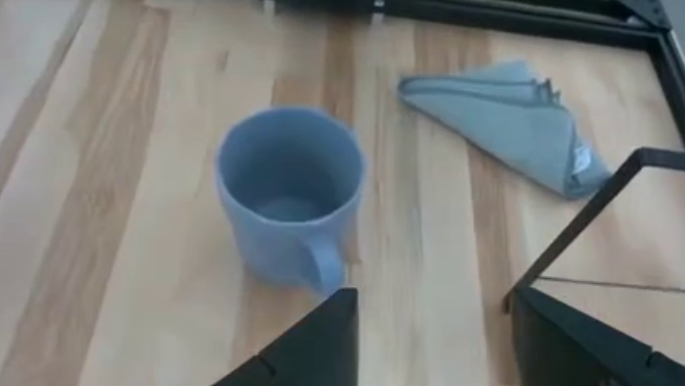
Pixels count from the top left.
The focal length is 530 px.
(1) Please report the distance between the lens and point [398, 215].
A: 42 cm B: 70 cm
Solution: A
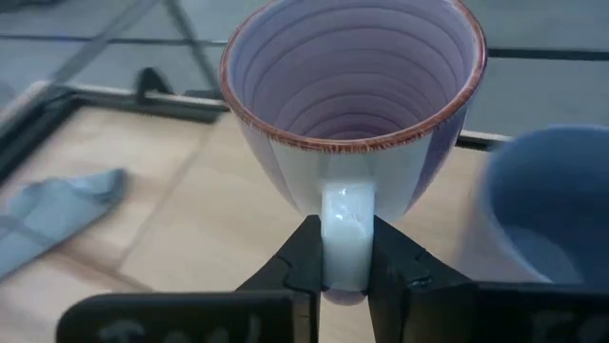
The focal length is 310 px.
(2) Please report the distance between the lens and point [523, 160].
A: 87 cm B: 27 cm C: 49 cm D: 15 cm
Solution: D
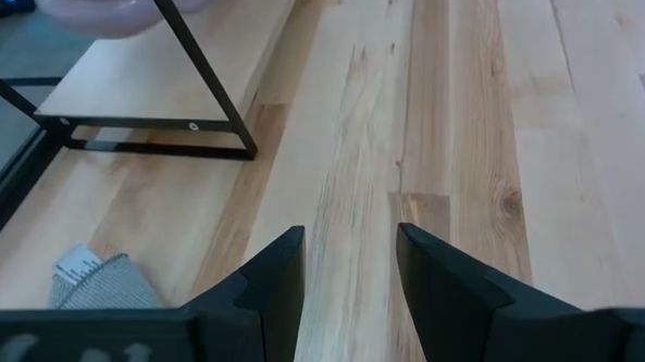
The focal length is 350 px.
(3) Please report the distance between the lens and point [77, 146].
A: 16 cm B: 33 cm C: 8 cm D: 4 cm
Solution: B
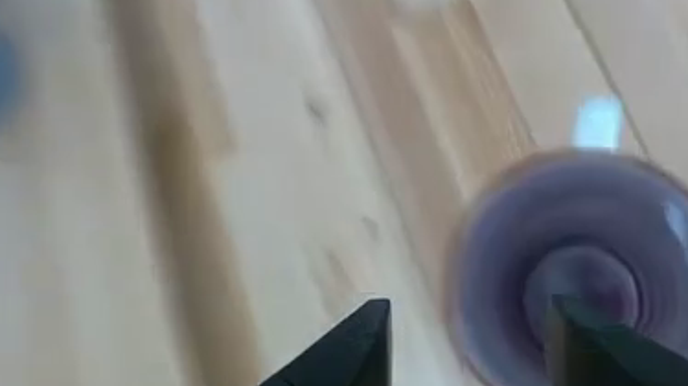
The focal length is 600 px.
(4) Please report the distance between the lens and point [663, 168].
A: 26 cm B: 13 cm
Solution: A
